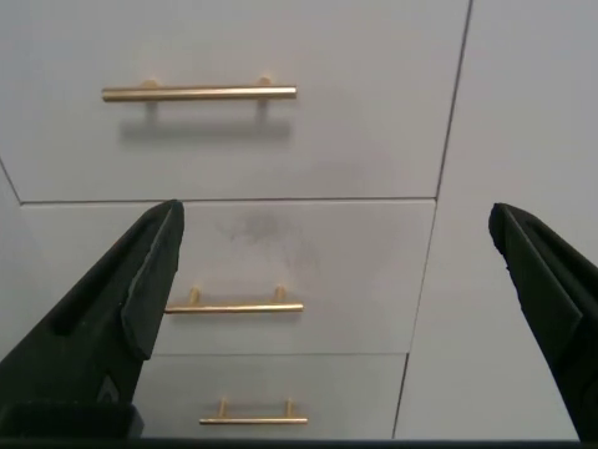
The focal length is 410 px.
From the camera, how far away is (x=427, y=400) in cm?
62.2

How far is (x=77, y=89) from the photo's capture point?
1.086ft

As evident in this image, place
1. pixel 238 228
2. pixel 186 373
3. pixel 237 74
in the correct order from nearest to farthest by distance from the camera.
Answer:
1. pixel 237 74
2. pixel 238 228
3. pixel 186 373

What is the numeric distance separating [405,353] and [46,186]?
46.1 centimetres

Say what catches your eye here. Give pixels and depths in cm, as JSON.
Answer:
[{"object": "drawers", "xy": [224, 142], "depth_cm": 35.8}]

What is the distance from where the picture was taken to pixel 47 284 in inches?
18.56

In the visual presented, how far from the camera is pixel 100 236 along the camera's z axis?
0.42 m

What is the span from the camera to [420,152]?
363mm

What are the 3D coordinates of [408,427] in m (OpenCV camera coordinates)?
(0.181, 0.335, 0.664)

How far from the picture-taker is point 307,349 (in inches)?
20.95

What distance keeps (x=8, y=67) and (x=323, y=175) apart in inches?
10.55

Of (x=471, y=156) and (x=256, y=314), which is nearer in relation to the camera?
(x=471, y=156)

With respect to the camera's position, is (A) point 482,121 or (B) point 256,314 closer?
(A) point 482,121

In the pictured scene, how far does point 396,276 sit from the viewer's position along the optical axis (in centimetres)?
45.1

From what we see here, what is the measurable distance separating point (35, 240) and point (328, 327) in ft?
1.11

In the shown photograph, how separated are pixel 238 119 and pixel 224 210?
9.6cm

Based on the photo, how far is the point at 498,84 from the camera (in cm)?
32.6

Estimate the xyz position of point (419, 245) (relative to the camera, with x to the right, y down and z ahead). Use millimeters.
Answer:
(127, 22, 424)
